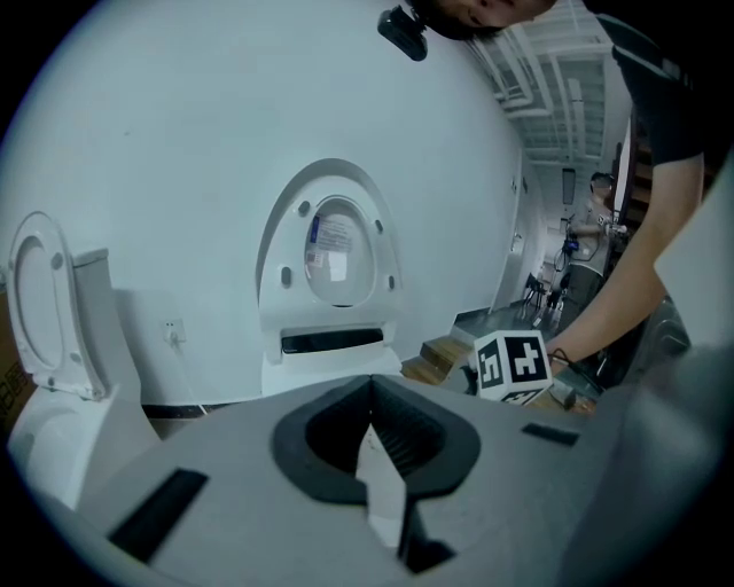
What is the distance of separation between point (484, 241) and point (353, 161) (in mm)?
1203

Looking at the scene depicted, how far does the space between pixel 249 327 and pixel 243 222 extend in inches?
13.30

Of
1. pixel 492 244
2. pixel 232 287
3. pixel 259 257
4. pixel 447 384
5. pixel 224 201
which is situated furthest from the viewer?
pixel 492 244

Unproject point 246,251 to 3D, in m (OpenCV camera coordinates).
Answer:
(-0.358, -0.121, 0.447)

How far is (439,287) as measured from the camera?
102.0 cm

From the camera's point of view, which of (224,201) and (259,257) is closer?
(259,257)

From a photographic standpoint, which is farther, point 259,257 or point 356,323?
point 356,323

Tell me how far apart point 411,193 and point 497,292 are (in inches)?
68.65

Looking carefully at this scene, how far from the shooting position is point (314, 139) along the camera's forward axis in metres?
0.425

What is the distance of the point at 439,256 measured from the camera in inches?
36.44

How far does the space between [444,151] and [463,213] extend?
390 mm

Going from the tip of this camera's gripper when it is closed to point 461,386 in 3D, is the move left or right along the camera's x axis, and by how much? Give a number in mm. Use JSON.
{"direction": "right", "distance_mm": 145}

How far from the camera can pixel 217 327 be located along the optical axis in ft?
1.501

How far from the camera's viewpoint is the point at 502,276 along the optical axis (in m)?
1.704

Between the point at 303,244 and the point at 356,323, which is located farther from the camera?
the point at 356,323

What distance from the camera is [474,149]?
0.823 metres

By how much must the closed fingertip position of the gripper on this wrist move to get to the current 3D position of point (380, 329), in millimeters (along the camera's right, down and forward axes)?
(36, 67, 434)

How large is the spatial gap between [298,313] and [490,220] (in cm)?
153.4

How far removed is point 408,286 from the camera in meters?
0.861

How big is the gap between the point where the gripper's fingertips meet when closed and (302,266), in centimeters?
32.8

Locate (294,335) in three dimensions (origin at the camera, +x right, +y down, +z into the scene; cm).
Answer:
(-17.9, 10.7, 40.3)

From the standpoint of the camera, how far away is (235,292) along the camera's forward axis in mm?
464

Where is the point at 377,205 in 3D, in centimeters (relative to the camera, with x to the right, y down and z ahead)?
(3.7, -28.1, 52.6)

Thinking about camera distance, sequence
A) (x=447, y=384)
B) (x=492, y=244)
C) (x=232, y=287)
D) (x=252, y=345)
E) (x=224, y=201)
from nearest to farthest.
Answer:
(x=447, y=384) → (x=224, y=201) → (x=232, y=287) → (x=252, y=345) → (x=492, y=244)

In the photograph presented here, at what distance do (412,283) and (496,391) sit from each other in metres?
0.750

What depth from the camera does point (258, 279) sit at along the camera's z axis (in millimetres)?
329

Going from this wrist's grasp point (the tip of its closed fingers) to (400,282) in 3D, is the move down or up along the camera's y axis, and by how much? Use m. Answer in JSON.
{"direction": "up", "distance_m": 0.083}
